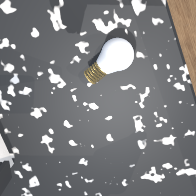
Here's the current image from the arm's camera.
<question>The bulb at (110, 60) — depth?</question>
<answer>0.187 m</answer>
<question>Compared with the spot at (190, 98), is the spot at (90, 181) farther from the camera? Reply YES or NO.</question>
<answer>YES</answer>
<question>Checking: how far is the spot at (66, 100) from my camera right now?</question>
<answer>0.224 m</answer>
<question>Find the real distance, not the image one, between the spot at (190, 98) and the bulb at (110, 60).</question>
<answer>0.068 m</answer>
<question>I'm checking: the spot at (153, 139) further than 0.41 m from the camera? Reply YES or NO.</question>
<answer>NO</answer>
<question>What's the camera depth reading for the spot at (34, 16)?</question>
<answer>0.206 m</answer>
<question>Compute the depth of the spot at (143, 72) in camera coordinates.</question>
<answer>0.208 m</answer>
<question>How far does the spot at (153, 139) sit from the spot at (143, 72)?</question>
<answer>0.054 m</answer>
